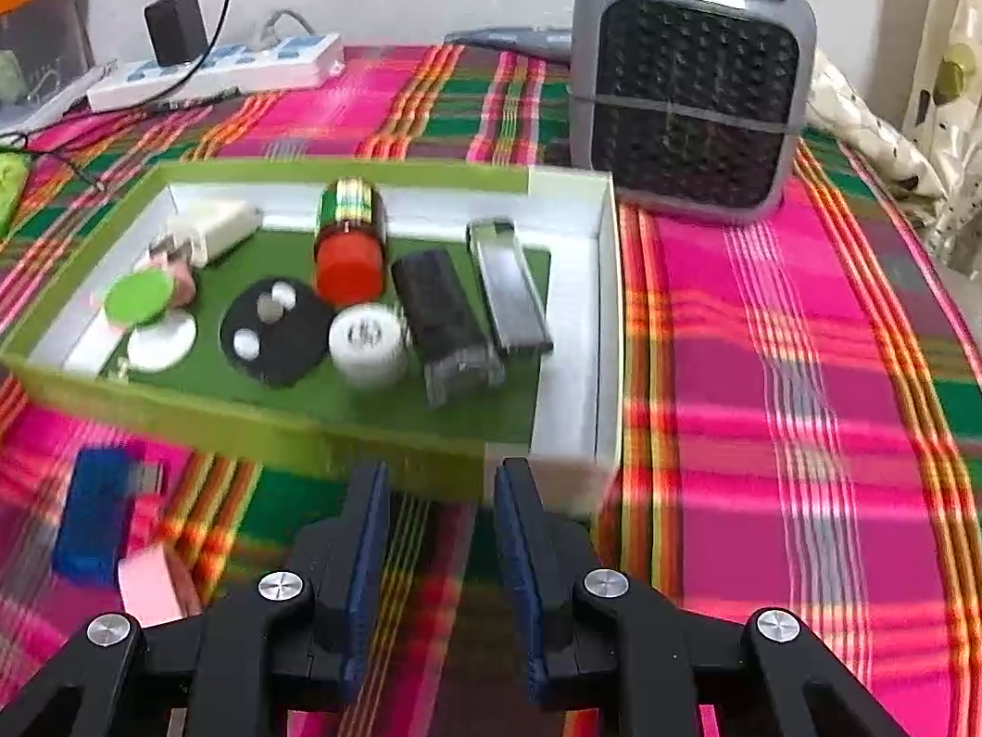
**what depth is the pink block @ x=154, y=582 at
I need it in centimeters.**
13.9 centimeters

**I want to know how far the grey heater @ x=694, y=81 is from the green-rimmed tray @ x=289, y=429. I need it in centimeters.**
21.7 centimeters

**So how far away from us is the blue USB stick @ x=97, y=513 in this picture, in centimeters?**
16.2 centimeters

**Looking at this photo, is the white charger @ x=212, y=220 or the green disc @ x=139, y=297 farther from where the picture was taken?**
the white charger

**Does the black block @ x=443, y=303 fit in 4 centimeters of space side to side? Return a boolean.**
true

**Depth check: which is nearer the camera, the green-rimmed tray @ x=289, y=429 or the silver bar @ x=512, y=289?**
the green-rimmed tray

